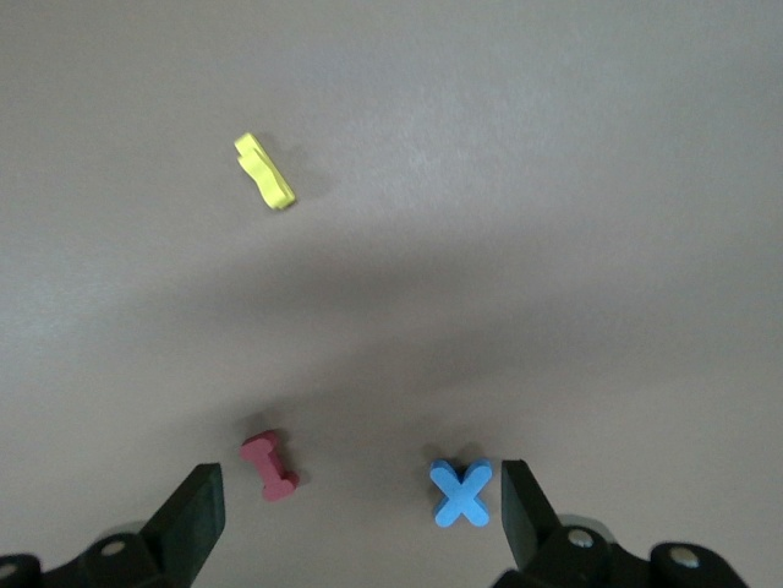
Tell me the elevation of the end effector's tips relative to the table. 5.9 centimeters
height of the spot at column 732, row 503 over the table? 0.0 centimeters
